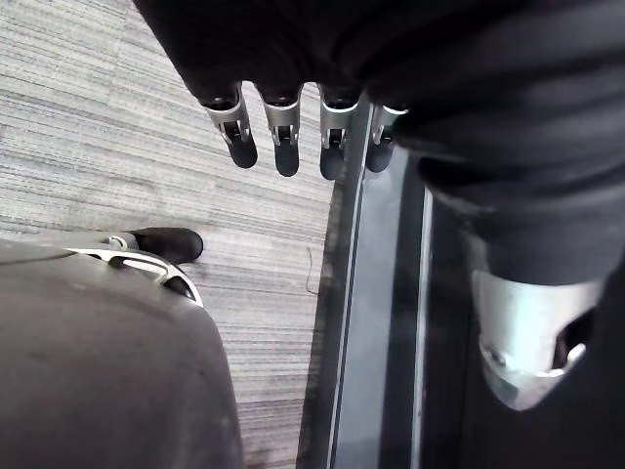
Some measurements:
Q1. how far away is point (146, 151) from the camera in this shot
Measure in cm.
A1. 53 centimeters, roughly.

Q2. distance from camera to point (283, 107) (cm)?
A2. Point (283, 107) sits about 13 centimeters away.

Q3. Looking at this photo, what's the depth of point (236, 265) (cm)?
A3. Somewhere near 59 centimeters.

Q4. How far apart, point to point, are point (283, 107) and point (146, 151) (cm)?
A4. Estimated: 51 centimeters.

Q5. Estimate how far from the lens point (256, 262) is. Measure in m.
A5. That's 0.61 meters.

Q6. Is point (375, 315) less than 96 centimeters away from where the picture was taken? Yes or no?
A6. yes

